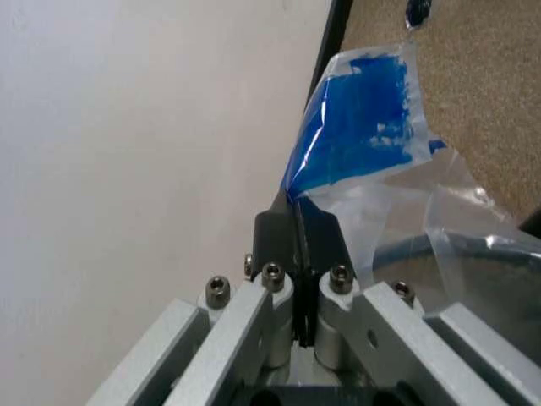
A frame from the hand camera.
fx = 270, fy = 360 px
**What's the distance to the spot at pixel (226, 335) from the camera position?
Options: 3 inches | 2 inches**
3 inches

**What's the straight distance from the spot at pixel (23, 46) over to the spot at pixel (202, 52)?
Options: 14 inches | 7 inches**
7 inches

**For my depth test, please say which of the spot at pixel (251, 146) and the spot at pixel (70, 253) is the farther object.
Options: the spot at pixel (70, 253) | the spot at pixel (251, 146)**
the spot at pixel (251, 146)

